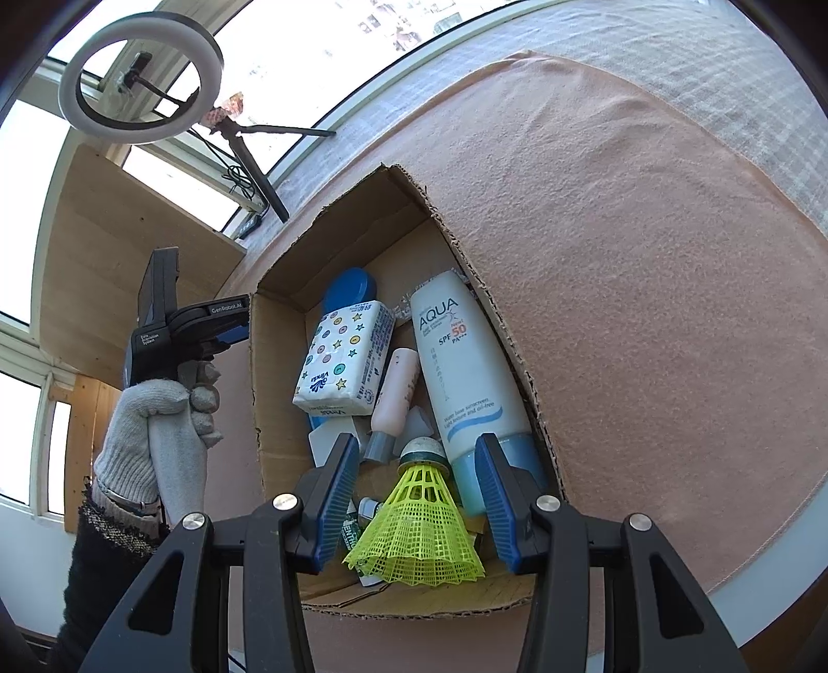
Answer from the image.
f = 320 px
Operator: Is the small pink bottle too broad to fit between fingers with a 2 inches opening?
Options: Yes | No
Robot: No
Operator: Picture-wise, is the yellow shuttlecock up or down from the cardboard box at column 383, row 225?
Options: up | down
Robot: down
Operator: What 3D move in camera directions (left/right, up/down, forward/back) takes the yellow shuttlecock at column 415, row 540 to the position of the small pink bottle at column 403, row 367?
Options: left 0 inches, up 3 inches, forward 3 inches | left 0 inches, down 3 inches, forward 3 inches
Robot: left 0 inches, up 3 inches, forward 3 inches
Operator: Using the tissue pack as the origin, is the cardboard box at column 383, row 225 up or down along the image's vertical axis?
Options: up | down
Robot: up
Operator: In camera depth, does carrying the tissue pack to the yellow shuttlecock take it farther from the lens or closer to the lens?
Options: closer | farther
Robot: closer
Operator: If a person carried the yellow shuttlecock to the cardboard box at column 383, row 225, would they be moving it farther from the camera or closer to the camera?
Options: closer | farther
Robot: farther
